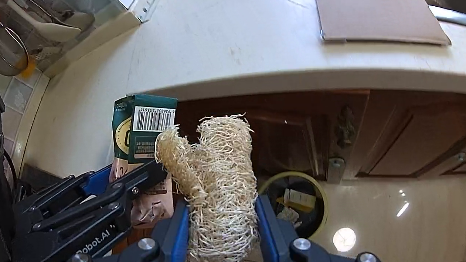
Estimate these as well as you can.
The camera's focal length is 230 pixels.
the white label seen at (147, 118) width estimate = 1.8cm.
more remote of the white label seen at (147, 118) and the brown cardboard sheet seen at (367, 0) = The brown cardboard sheet.
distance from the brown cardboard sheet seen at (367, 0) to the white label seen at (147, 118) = 28.6cm.
